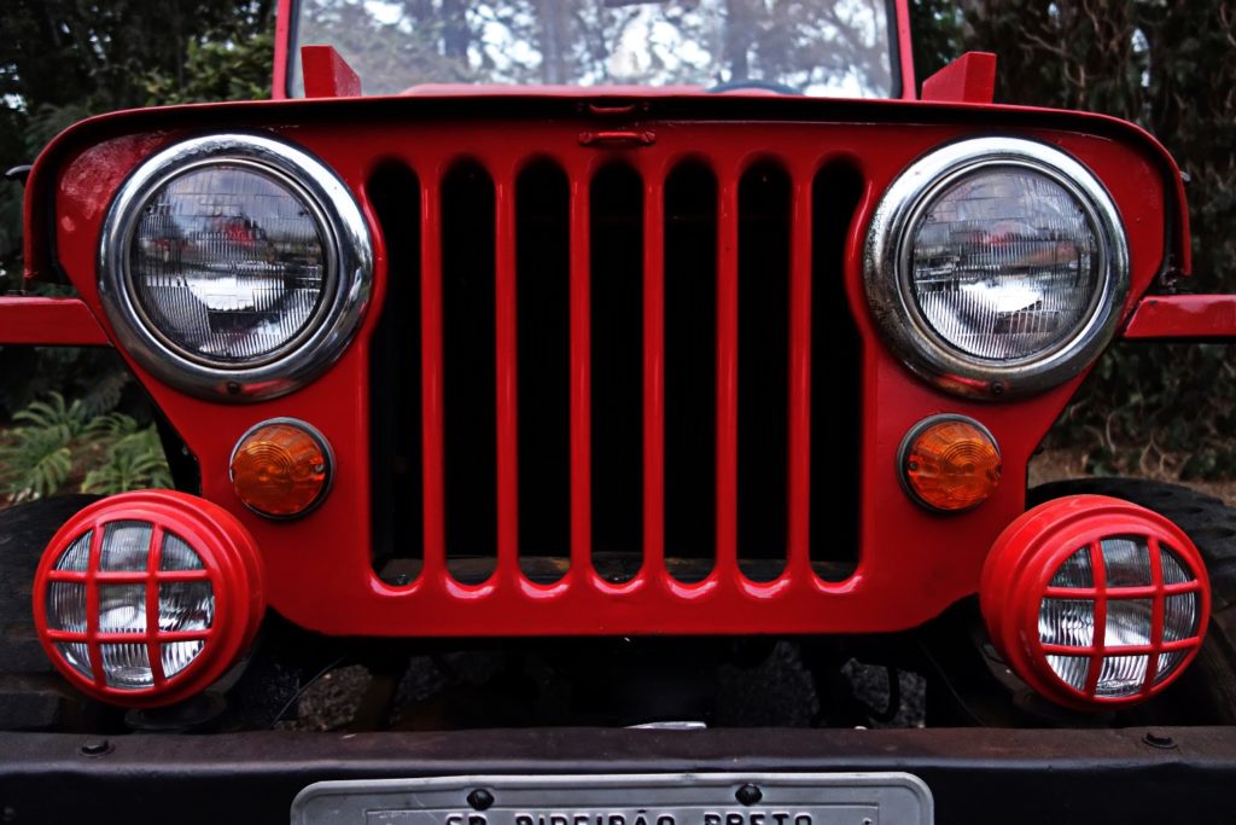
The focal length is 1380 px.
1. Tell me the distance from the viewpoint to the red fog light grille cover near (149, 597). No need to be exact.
95 cm
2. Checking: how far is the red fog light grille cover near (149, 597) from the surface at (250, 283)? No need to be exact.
24 cm
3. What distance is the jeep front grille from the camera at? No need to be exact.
123 cm
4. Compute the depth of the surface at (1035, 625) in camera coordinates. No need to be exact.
96 cm
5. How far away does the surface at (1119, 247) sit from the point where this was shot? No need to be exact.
103 cm
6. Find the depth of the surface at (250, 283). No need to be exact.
102 cm
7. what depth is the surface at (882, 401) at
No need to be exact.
107 cm
